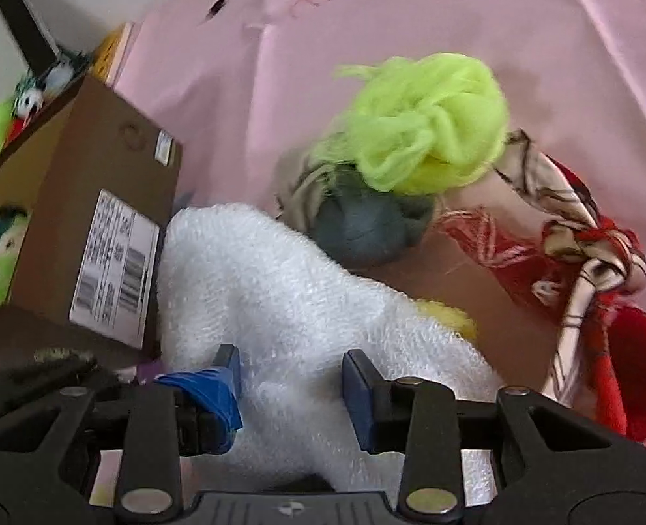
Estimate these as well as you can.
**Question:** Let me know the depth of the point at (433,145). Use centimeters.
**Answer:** Around 18.5 cm.

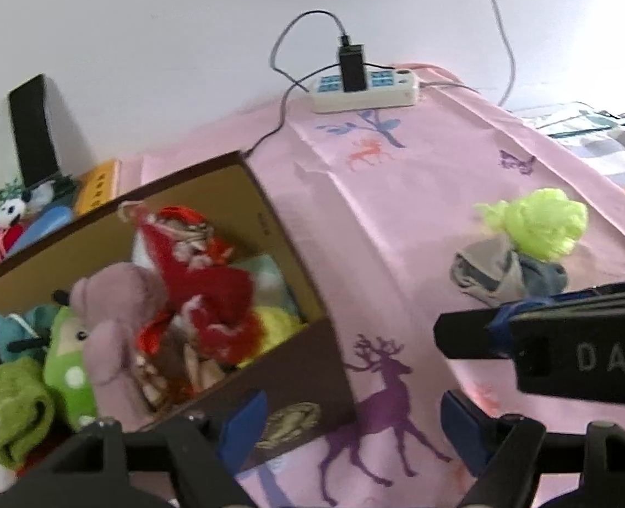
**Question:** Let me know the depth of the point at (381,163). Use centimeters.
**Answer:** Around 46.2 cm.

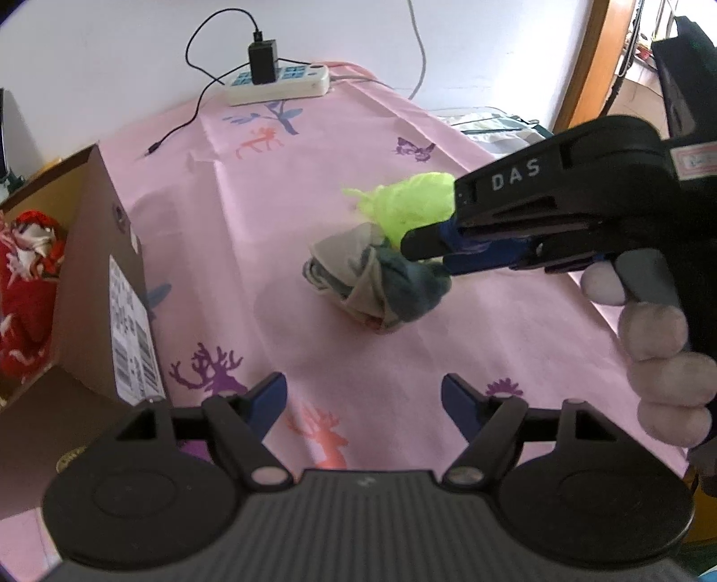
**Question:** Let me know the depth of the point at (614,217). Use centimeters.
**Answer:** Around 9.5 cm.

